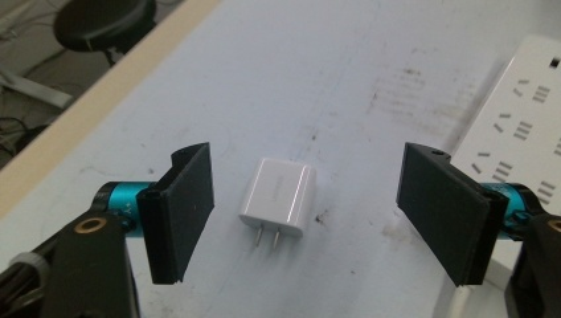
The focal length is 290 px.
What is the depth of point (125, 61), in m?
0.37
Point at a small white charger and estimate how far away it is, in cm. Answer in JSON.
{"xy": [278, 198], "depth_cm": 20.1}
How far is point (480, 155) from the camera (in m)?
0.20
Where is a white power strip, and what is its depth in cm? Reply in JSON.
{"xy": [523, 126], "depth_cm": 20.7}
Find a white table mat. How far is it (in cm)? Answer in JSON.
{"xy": [344, 80], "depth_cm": 29.0}
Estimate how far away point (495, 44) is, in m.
0.29
